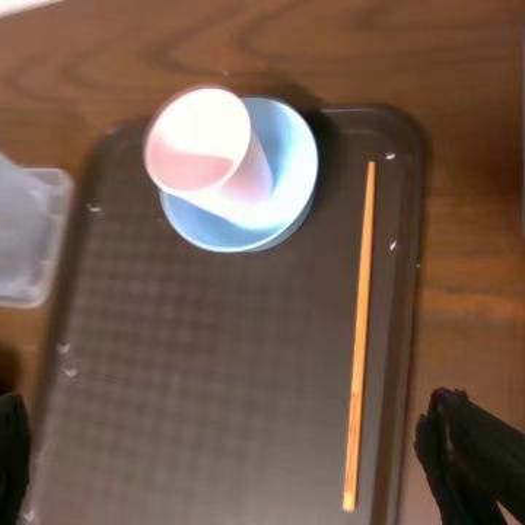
<question>If we keep only the pixel columns to the left of the chopstick at pixel x=349, y=496's center, is the pink cup at pixel x=207, y=165's center kept?</question>
<answer>yes</answer>
<question>To get the chopstick at pixel x=349, y=496 more centred, should the arm rotate the camera a bit right?</question>
<answer>yes</answer>
